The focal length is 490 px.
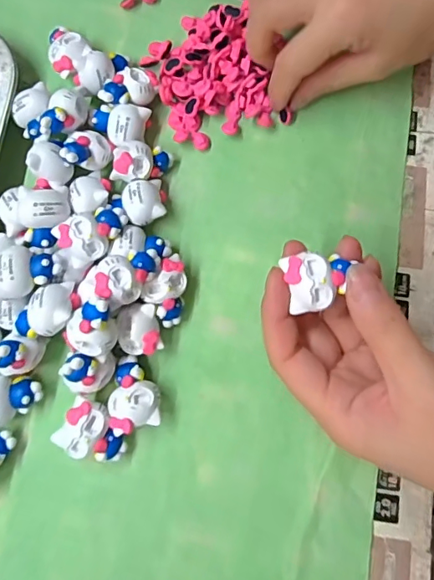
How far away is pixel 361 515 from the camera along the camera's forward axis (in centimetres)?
27.5

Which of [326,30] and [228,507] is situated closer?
[326,30]

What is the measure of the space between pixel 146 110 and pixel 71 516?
0.215m

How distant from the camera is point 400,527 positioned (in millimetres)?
274

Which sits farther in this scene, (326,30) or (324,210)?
(324,210)

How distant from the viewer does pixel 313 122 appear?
269 mm

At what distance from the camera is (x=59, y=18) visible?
0.279m

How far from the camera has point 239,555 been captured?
0.276m

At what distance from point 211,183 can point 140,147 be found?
0.046 meters

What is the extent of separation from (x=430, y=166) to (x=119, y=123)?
0.179 m

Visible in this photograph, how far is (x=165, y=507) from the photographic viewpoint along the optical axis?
28.1cm

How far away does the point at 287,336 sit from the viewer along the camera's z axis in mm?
217

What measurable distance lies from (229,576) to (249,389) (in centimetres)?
8.4

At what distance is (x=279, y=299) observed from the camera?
0.217 meters

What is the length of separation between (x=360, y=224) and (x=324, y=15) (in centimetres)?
11.6

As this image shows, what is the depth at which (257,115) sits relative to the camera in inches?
10.44

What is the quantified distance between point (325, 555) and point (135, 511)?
0.096 meters

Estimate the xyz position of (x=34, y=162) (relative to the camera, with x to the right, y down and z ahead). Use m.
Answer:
(-0.096, -0.069, 0.251)

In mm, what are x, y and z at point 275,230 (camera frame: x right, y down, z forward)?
(34, -36, 272)

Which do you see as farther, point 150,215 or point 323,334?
point 150,215

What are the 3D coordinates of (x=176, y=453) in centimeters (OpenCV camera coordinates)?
(-2.0, 7.8, 28.0)
